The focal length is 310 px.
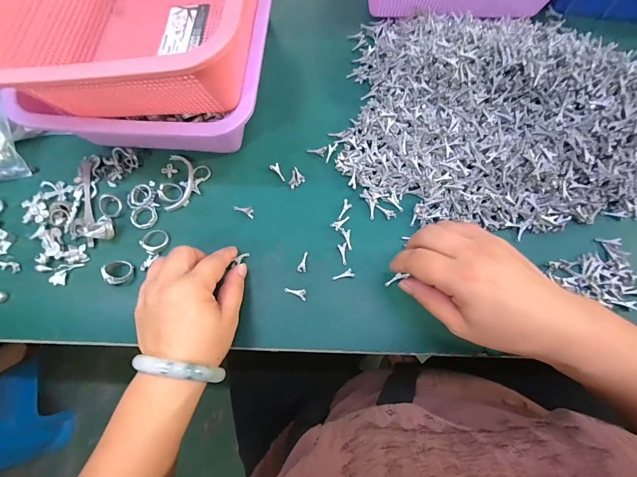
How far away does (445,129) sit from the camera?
32.3 cm

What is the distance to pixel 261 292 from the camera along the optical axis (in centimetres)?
29.7

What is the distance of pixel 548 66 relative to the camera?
0.303 m

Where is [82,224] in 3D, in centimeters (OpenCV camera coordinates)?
(-23.8, -1.4, 31.2)

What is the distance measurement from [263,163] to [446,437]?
0.291m

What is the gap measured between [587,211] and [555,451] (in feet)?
0.810

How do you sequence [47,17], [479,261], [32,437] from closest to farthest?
[479,261]
[47,17]
[32,437]

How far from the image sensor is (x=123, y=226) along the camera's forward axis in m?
0.318

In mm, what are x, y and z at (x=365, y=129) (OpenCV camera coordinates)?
(52, -120, 340)

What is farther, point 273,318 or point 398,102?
point 398,102

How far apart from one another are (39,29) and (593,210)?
1.814ft

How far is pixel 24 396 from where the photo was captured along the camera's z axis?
2.625ft

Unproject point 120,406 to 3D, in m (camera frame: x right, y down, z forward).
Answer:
(-0.144, 0.122, 0.223)

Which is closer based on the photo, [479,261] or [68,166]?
[479,261]

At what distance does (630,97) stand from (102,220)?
0.535 meters

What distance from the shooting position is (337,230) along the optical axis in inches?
12.34

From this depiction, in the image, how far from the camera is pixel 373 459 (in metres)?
0.178

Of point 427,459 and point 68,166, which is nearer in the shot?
point 427,459

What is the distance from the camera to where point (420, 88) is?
1.104 feet

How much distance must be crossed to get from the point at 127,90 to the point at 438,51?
0.299 metres

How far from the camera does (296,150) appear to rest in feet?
1.133

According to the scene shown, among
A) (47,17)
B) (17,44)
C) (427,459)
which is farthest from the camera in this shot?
(47,17)

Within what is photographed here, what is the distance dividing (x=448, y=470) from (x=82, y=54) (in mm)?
459
